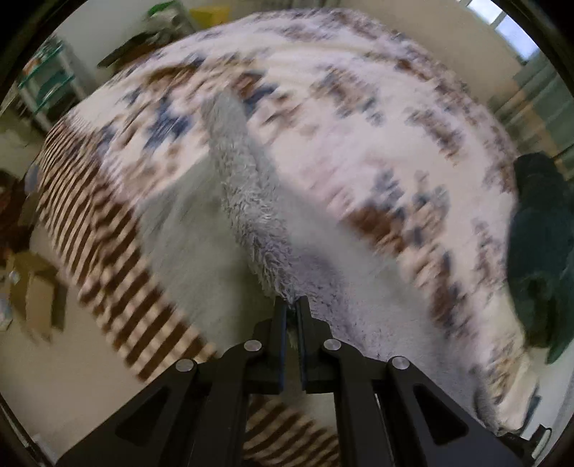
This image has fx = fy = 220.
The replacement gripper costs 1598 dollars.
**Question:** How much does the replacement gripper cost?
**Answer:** The replacement gripper costs 1598 dollars.

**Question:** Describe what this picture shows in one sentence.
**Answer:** A robot gripper with dark fingers is over a grey piece of clothing spread on a bed with a flowered cover that has a brown-striped part on the left.

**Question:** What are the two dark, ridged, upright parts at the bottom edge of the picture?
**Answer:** gripper fingers

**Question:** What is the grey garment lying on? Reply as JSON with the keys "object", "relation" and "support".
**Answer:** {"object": "grey garment", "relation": "on", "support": "flowered blanket"}

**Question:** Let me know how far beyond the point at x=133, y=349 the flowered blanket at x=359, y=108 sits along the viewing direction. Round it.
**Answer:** Around 8 inches, I think.

